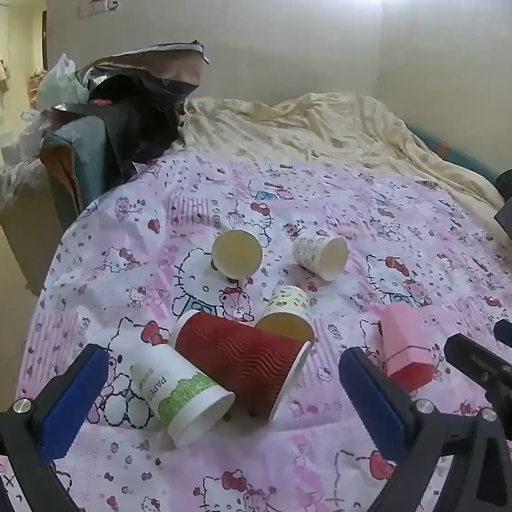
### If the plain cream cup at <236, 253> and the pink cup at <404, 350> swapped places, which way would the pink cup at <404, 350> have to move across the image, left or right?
left

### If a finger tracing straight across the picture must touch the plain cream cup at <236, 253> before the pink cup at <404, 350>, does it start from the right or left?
left

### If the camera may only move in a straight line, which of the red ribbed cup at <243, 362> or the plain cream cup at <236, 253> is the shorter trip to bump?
the red ribbed cup

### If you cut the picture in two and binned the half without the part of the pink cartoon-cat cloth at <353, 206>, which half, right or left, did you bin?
left

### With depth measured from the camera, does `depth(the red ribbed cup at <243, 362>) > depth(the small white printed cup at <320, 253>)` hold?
no

